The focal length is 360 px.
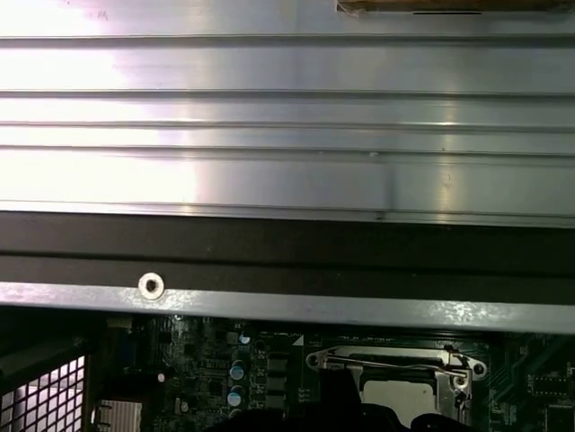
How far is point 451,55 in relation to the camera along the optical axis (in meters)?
0.238

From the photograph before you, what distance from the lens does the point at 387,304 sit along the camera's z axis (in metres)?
0.064

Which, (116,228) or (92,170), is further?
(92,170)

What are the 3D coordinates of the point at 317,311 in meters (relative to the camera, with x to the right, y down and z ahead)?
(0.005, 0.017, 0.065)

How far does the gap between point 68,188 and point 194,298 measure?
0.788ft

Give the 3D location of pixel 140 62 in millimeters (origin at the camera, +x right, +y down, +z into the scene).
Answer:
(-103, -110, 248)

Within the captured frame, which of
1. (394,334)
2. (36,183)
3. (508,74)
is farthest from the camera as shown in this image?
(36,183)

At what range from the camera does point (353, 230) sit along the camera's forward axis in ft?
0.215

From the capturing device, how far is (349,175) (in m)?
0.245

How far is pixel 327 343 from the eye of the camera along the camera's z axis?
20.9 centimetres

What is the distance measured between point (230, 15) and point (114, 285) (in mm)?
236

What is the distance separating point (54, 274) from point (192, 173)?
0.188 m

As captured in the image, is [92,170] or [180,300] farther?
[92,170]

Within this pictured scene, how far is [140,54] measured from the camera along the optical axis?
249mm

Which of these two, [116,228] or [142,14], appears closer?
[116,228]

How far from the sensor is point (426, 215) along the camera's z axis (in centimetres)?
24.2

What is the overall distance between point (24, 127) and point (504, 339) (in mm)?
344

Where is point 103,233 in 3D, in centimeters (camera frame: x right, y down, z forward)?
(-3.5, 0.3, 6.7)

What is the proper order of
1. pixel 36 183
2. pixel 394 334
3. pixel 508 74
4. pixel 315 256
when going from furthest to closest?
pixel 36 183 > pixel 508 74 > pixel 394 334 > pixel 315 256

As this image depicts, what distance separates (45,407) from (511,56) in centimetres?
33.0

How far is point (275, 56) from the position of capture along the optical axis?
244 millimetres

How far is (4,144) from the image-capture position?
0.835 ft

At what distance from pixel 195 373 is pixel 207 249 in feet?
0.576
